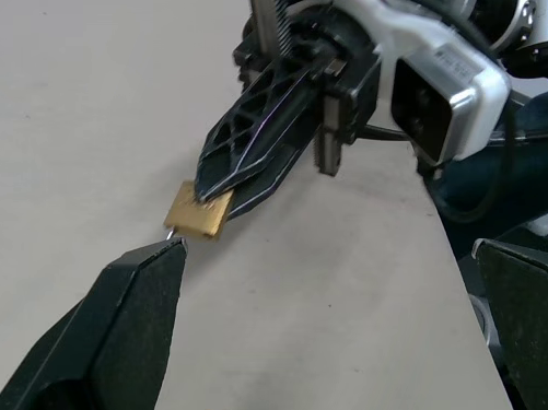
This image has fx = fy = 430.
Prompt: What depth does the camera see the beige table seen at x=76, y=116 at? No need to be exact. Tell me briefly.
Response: Approximately 289 millimeters.

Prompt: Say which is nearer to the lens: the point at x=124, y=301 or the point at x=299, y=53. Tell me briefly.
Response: The point at x=124, y=301 is in front.

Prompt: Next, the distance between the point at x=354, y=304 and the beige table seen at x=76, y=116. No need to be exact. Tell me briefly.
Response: Straight line: 214 millimeters.

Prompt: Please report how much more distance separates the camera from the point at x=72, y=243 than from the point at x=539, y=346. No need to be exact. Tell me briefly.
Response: It's 147 millimeters deeper.

